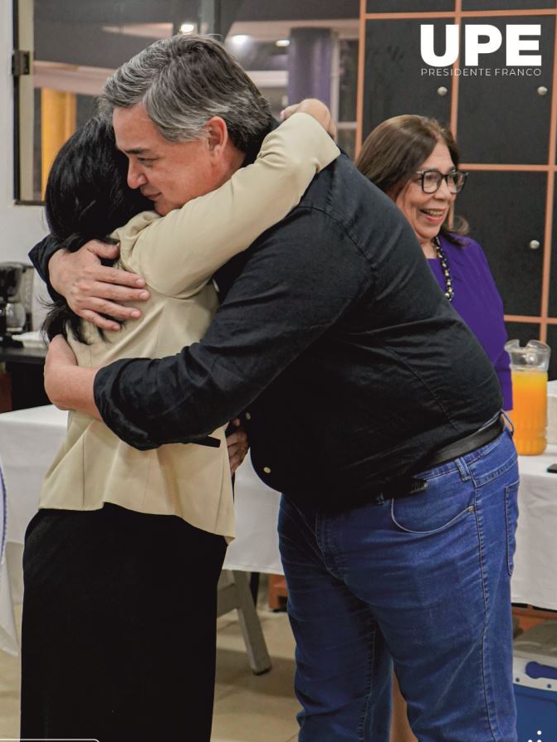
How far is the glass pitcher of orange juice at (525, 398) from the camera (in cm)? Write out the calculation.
Opposite edges: (528, 341), (528, 455)
True size: about 26.1 cm
Apparent size = 455 - 341 = 114 px
Focal length: about 1100 px
Distance from the camera = focal length * true size / apparent size = 1100 * 26.1 / 114 = 251.8 cm
